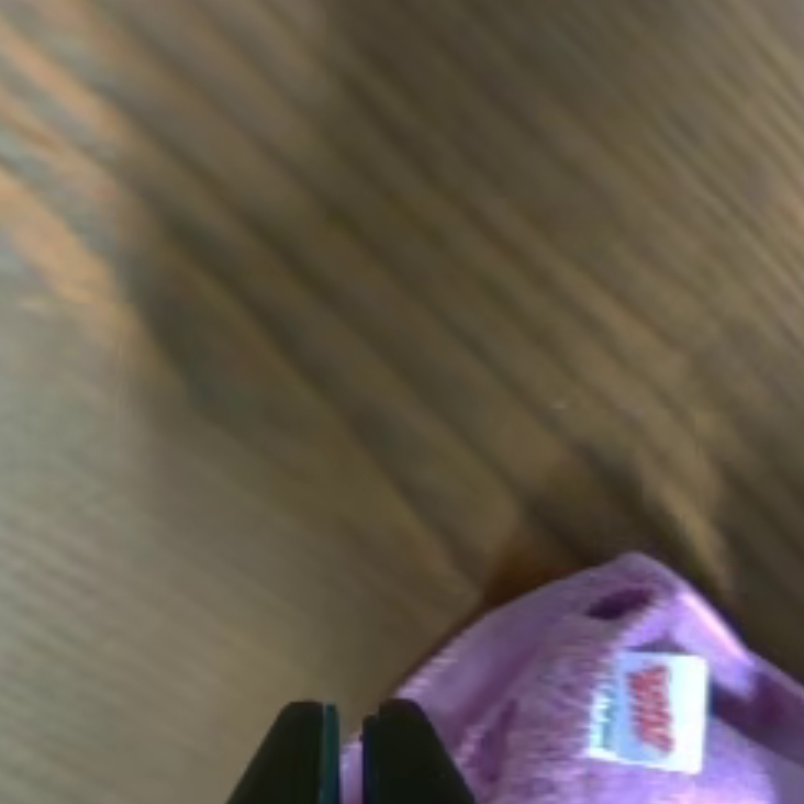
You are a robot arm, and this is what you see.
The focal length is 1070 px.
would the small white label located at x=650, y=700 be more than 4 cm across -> No
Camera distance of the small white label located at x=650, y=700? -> About 18.3 cm
